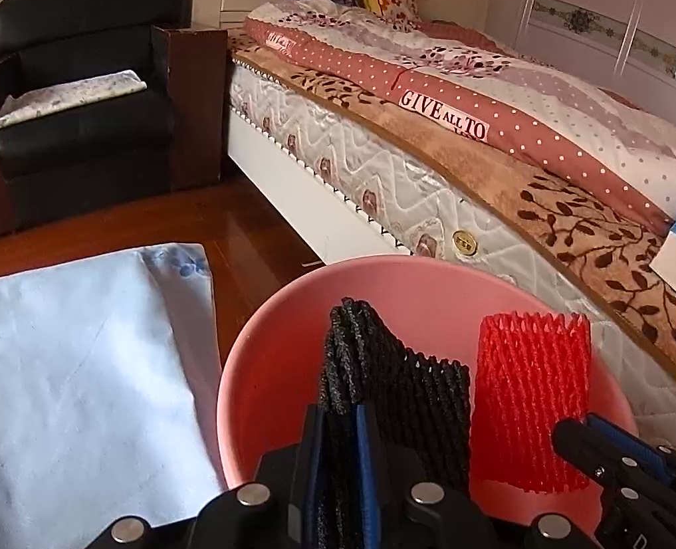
lens-to-surface at 560,94 distance (centimetres): 56.1
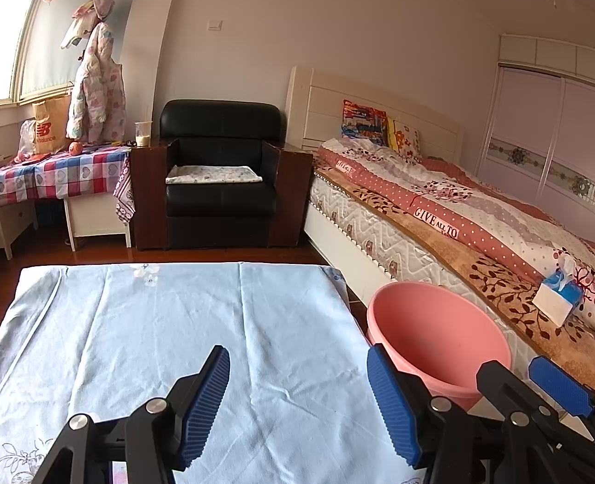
lens-to-surface at 245,74 distance (centimetres): 177.1
